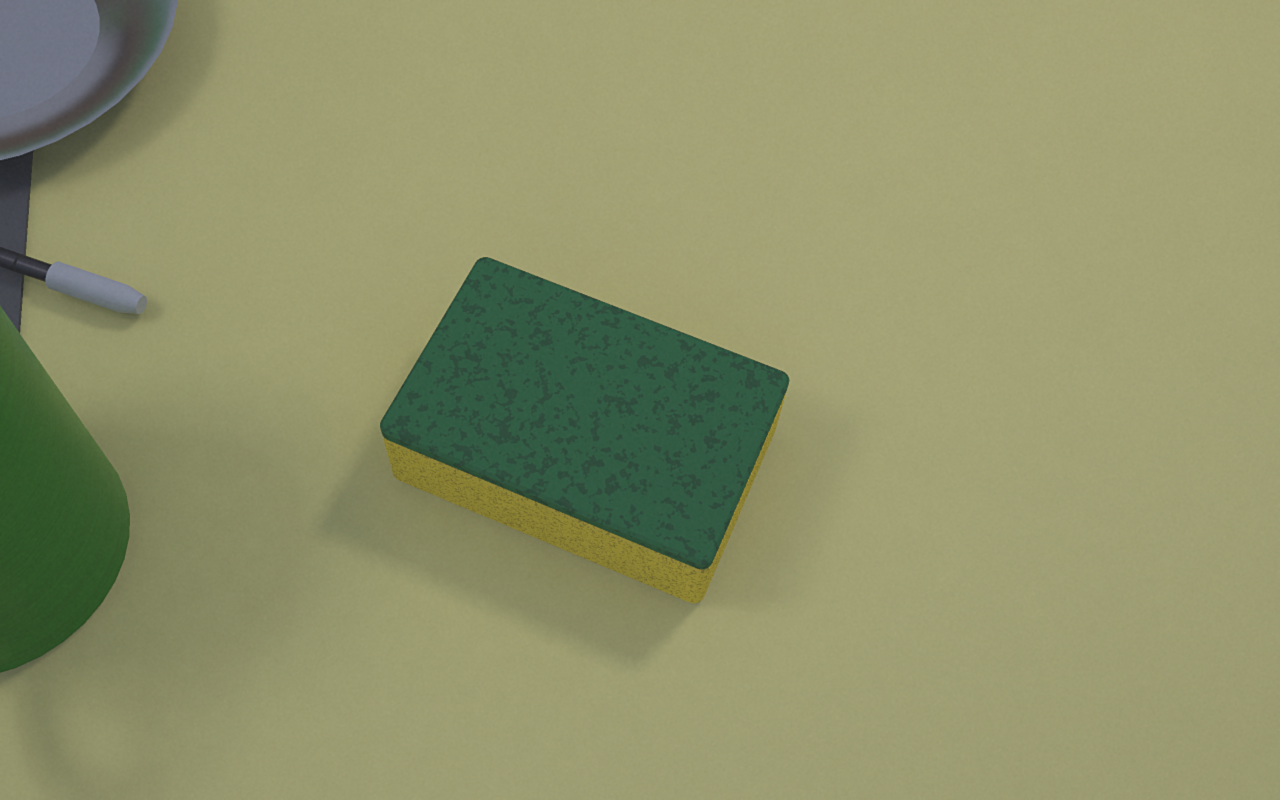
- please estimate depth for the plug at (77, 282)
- approximately 44.1 centimeters
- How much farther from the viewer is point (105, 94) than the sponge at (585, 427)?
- approximately 7.4 centimeters
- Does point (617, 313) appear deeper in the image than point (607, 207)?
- no
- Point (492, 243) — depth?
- approximately 46.9 centimeters
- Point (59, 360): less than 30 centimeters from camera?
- no
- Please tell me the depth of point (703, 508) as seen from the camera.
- approximately 38.6 centimeters
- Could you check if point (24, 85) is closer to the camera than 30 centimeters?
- no
